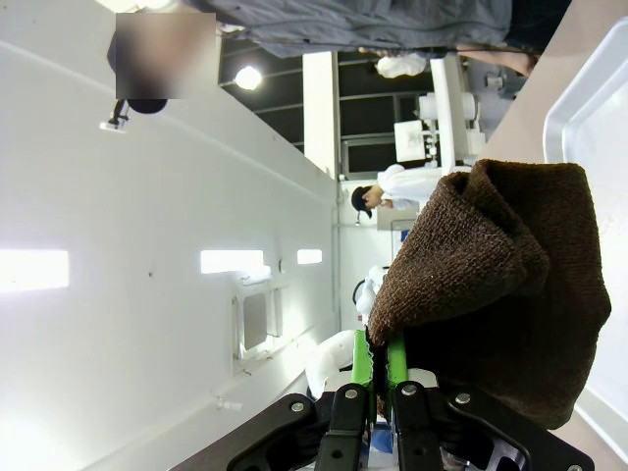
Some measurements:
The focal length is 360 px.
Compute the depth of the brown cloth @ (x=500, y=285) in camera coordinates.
10.5 centimetres
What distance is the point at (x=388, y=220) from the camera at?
586.9 centimetres
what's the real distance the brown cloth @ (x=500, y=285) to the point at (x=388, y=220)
591.7 centimetres
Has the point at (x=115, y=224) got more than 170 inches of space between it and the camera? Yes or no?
no
